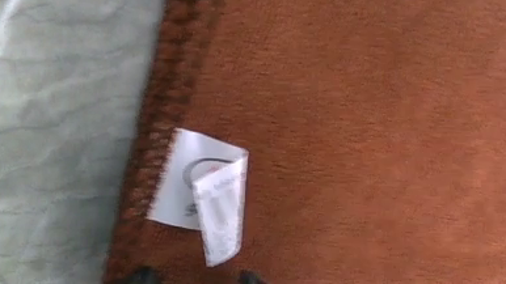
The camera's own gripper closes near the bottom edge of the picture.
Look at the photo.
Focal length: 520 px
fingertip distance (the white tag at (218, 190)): 1 inch
